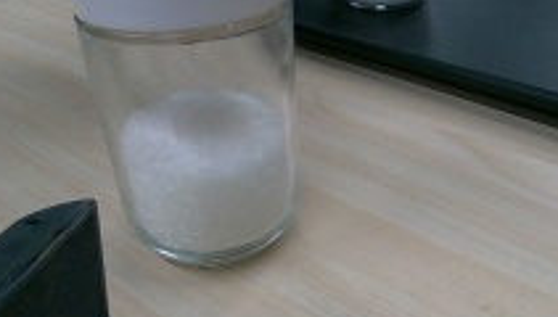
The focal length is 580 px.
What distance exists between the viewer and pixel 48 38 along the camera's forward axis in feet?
1.225

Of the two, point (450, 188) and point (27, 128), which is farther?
point (27, 128)

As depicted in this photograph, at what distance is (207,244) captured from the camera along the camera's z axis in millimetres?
176

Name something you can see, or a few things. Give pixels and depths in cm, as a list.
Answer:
- white-capped jar (189, 70): 14.6 cm

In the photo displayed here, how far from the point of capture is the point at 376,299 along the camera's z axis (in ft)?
0.566

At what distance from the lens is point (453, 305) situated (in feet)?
0.554

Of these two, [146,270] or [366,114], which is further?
[366,114]

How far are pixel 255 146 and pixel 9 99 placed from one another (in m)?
0.192

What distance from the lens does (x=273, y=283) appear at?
18.0 centimetres

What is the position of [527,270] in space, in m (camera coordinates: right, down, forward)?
(0.079, 0.036, 0.179)

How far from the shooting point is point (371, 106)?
0.277m

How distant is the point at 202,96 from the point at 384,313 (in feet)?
0.269

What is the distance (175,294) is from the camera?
7.01 inches

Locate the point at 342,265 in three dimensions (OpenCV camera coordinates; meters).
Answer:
(0.021, 0.035, 0.186)

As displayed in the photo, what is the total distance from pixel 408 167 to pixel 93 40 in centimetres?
13.4

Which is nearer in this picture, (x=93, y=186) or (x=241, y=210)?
(x=241, y=210)

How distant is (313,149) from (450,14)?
16.3 centimetres

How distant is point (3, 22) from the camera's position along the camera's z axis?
1.322 ft
